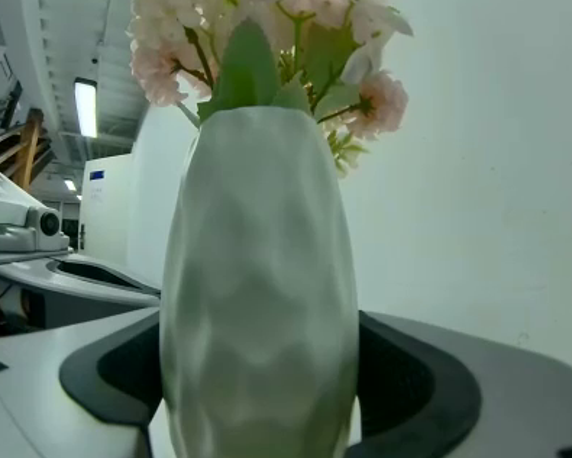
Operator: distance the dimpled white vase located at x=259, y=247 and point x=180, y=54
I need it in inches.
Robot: 3.8 in.
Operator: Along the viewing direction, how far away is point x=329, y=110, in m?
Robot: 0.094 m.
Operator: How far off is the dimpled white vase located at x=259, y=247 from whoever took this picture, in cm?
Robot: 6.8 cm.
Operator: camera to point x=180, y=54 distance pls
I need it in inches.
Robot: 3.1 in.
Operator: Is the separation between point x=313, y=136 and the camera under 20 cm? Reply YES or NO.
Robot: YES.
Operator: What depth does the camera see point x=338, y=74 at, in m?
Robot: 0.084 m.
